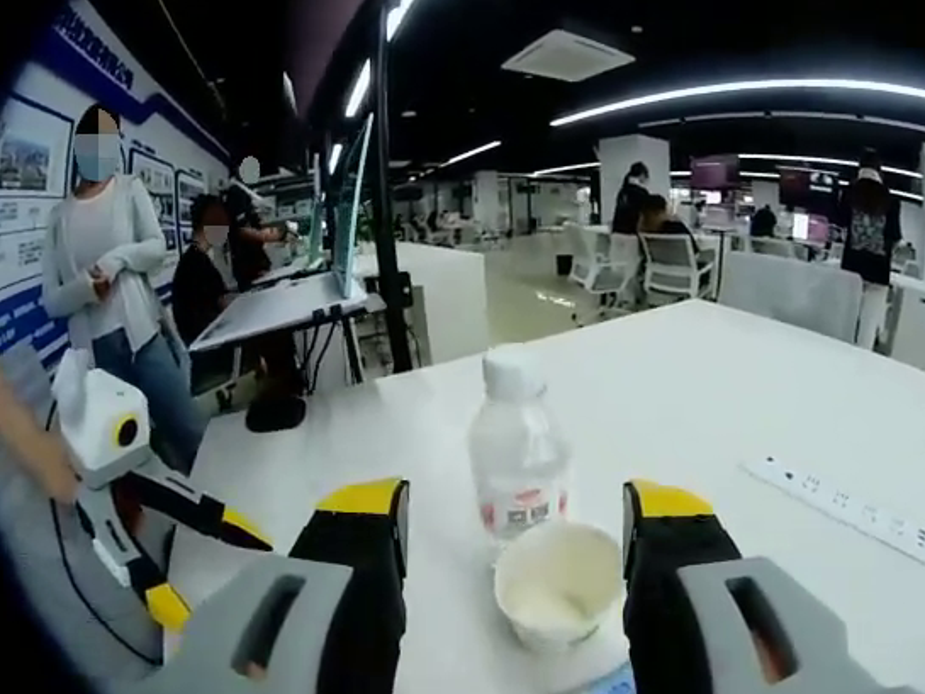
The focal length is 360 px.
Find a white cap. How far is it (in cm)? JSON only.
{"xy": [513, 372], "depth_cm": 17.3}
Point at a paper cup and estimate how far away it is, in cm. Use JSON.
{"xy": [557, 572], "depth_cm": 16.8}
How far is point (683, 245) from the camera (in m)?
2.440
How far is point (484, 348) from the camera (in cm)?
223.7
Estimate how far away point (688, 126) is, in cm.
460.5
